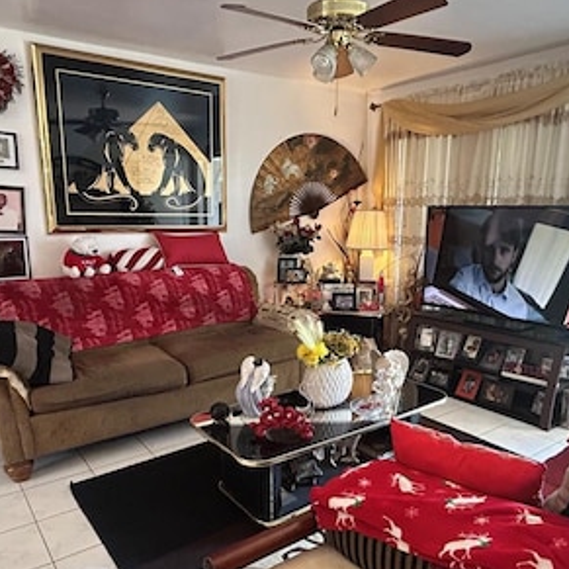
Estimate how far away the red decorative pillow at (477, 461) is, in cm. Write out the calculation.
Endpoints: (390, 440), (542, 486)
Actual size ≈ 38.8 cm
Size in pixels = √((542 - 390)² + (486 - 440)²) = 159 px
Focal length ≈ 500 px
Depth = focal length × actual size / size in pixels = 500 × 38.8 / 159 = 122.0 cm
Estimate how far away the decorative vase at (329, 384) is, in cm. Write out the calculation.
Endpoints: (299, 385), (353, 384)
Actual size ≈ 25.0 cm
Size in pixels = √((353 - 299)² + (385 - 384)²) = 54 px
Depth = focal length × actual size / size in pixels = 500 × 25.0 / 54 = 231.5 cm
